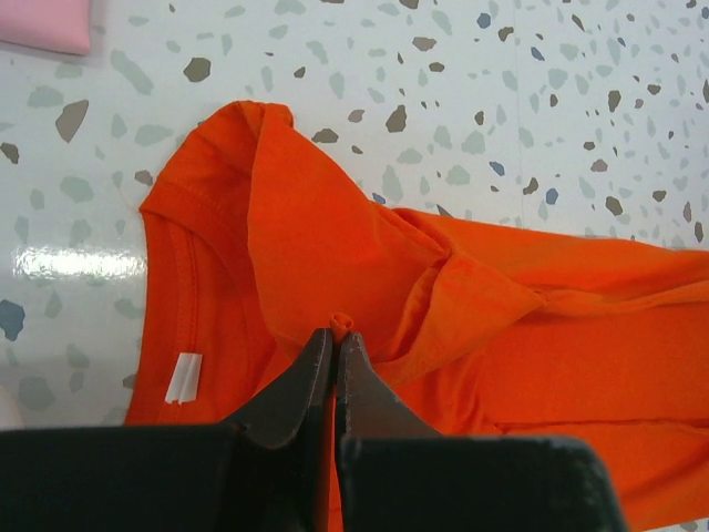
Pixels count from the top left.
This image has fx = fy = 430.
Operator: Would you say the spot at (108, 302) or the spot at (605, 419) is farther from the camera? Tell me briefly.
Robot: That's the spot at (605, 419).
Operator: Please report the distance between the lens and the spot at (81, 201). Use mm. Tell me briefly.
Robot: Roughly 246 millimetres.
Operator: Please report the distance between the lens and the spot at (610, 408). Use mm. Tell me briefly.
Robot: Close to 355 millimetres.
